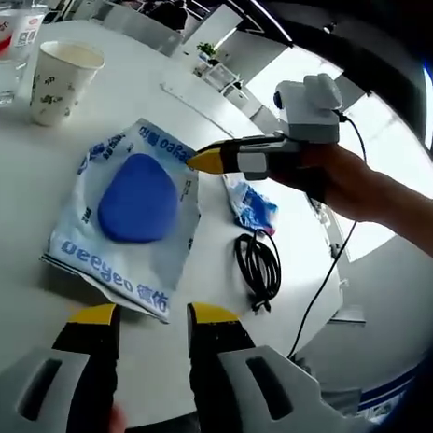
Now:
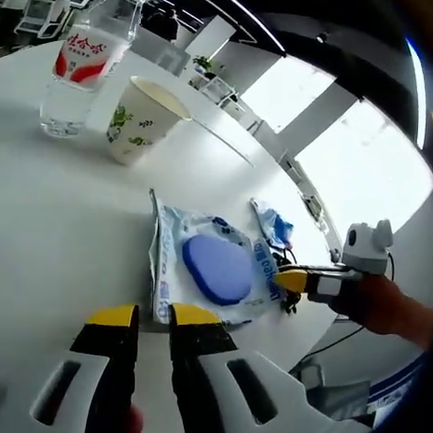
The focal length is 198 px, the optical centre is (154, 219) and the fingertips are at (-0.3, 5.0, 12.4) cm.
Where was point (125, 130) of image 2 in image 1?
[37, 91]
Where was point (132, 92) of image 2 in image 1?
[41, 56]
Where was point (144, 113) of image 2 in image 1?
[48, 71]
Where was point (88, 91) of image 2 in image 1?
[7, 63]
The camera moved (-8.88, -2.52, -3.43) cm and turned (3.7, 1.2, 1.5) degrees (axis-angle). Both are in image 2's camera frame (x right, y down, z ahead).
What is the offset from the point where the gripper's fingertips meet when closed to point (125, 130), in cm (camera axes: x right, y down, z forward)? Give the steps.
In image 1: (37, 91)
Lens distortion: too large to triangulate
Depth by eye ≈ 17.1 cm
Right of the camera ≈ -2.7 cm
Down from the camera ≈ -8.3 cm
From the fingertips = (right, down, depth) - fingertips = (-2.7, -8.3, 17.1) - (-0.3, 5.0, 12.4) = (-2.4, -13.3, 4.7) cm
Would the fingertips close on that exact spot? no
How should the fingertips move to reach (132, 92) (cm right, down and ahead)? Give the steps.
In image 1: (41, 56)
Lens distortion: too large to triangulate
Depth by eye ≈ 14.6 cm
Right of the camera ≈ -1.9 cm
Down from the camera ≈ -11.0 cm
From the fingertips = (right, down, depth) - fingertips = (-1.9, -11.0, 14.6) - (-0.3, 5.0, 12.4) = (-1.6, -16.0, 2.2) cm
Would the fingertips close on that exact spot? no
